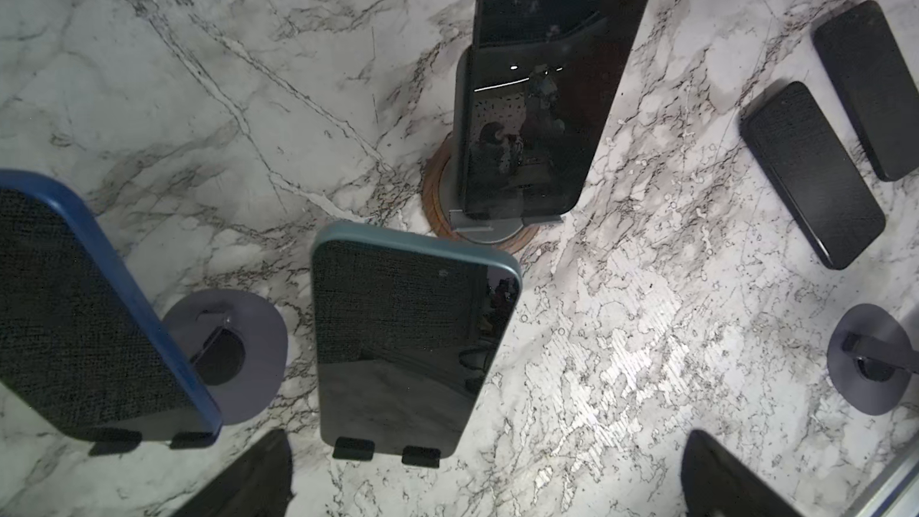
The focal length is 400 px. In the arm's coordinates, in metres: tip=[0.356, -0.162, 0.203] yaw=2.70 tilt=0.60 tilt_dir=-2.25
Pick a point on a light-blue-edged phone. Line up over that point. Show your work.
Light-blue-edged phone: pixel (414, 297)
Spot straight below the gripper: (453, 376)
Offset right in the image ≈ -0.016 m
Offset up in the image ≈ 0.031 m
Image right, in the arm's axes = (cos(yaw), sin(yaw)) = (cos(2.70), sin(2.70)) = (-0.904, 0.427)
Image up, in the arm's axes = (-sin(yaw), cos(yaw)) = (-0.427, -0.904)
Move = offset right × image right + offset up × image up = -0.016 × (-0.904, 0.427) + 0.031 × (-0.427, -0.904) = (0.001, -0.035) m
New position = tip + move = (0.356, -0.162) + (0.001, -0.035) = (0.357, -0.197) m
Length of the move = √(0.001² + (-0.035)²) = 0.035 m
Lined up already (within 0.02 m)? 0.035 ≥ 0.02, so no
